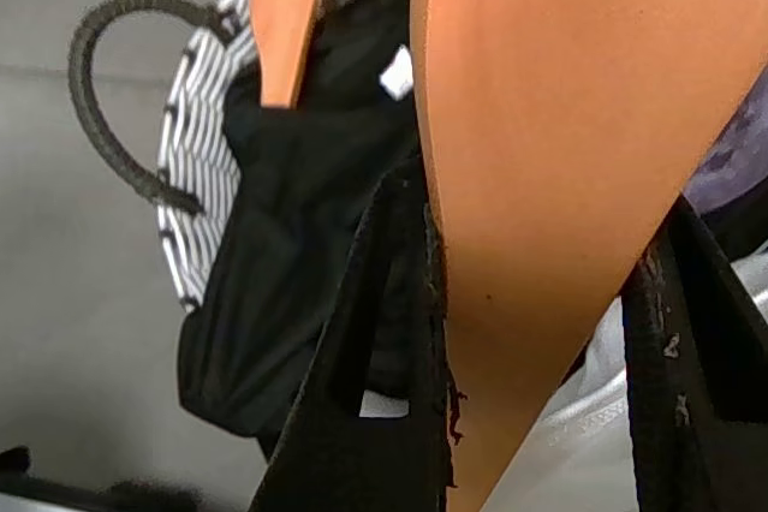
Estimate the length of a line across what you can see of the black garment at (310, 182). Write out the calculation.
Actual span ~ 25.5 cm
Opposite edges: (263, 435), (344, 6)
Apparent span = sqrt((344 - 263)**2 + (435 - 6)**2) = 437 px
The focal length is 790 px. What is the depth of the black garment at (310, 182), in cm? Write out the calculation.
Distance = focal length * actual span / apparent span = 790 * 25.5 / 437 = 46.1 cm
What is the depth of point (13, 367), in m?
0.762
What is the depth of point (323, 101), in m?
0.460
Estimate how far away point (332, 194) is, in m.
0.427
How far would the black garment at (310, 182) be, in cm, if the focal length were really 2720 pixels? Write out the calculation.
Distance = focal length * actual span / apparent span = 2720 * 25.5 / 437 = 158.7 cm
